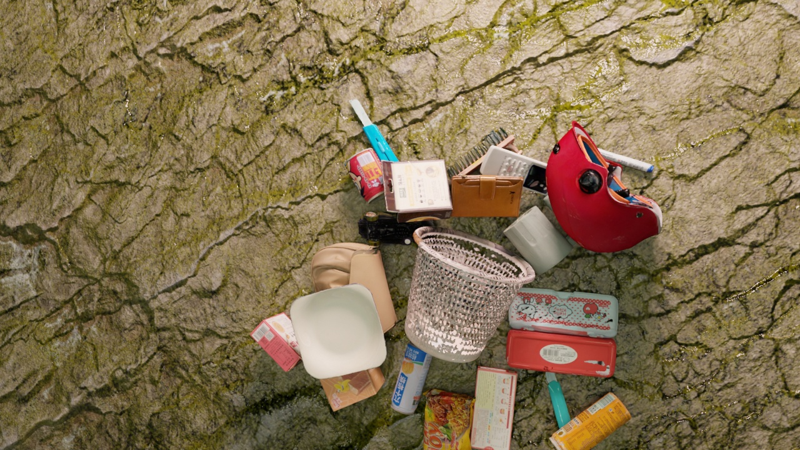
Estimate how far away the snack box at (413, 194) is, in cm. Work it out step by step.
Opposite edges: (384, 190), (449, 190)
True size across the view ≈ 12.5 cm
Size in pixels = 449 − 384 = 65 px
Focal length ≈ 570 px
Distance = focal length × true size ÷ size in pixels = 570 × 12.5 ÷ 65 = 109.6 cm
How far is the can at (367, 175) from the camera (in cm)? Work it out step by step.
Opposite edges: (357, 152), (381, 195)
True size across the view ≈ 9.7 cm
Size in pixels = √((381 − 357)² + (195 − 152)²) = 49 px
Distance = focal length × true size ÷ size in pixels = 570 × 9.7 ÷ 49 = 112.8 cm
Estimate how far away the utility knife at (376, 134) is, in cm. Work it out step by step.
Opposite edges: (350, 100), (390, 161)
True size across the view ≈ 14.7 cm
Size in pixels = √((390 − 350)² + (161 − 100)²) = 73 px
Distance = focal length × true size ÷ size in pixels = 570 × 14.7 ÷ 73 = 114.8 cm
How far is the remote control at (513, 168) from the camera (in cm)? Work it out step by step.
Opposite edges: (483, 158), (546, 179)
True size across the view ≈ 12.3 cm
Size in pixels = √((546 − 483)² + (179 − 158)²) = 66 px
Distance = focal length × true size ÷ size in pixels = 570 × 12.3 ÷ 66 = 106.2 cm
